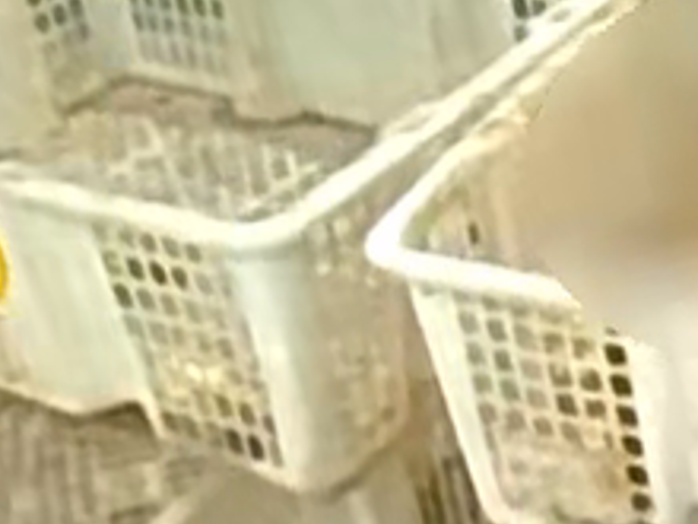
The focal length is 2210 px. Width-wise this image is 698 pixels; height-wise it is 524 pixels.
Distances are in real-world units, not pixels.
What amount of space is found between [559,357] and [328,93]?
491 mm

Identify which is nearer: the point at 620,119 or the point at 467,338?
the point at 467,338

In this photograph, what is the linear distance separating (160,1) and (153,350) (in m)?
0.451

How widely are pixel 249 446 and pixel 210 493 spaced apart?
4.9 centimetres

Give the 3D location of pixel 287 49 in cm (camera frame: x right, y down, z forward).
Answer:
(-4.0, -13.8, 143.9)

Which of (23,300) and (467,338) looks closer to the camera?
(467,338)

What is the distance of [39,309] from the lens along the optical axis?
1.120 metres

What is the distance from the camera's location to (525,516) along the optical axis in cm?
102.4

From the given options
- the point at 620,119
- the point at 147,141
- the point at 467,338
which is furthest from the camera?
the point at 147,141

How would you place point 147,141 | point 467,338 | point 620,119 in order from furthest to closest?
point 147,141 → point 620,119 → point 467,338

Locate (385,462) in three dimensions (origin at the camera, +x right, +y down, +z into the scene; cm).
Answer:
(1.8, 9.8, 108.7)

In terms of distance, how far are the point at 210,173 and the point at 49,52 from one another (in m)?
0.184

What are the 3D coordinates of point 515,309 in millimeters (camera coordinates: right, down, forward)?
(71, 20, 937)

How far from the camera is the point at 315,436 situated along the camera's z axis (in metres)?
1.049

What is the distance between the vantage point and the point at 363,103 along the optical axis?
1.387 metres

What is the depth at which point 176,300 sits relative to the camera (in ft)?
3.467

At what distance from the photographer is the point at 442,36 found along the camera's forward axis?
1335 millimetres

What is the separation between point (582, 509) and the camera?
39.26 inches

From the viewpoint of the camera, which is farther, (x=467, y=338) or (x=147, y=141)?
(x=147, y=141)

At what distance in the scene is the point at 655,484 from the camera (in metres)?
0.967

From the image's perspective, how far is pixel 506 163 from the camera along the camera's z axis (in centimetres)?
103.2

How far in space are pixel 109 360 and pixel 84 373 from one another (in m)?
0.020

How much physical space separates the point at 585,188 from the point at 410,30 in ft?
1.025
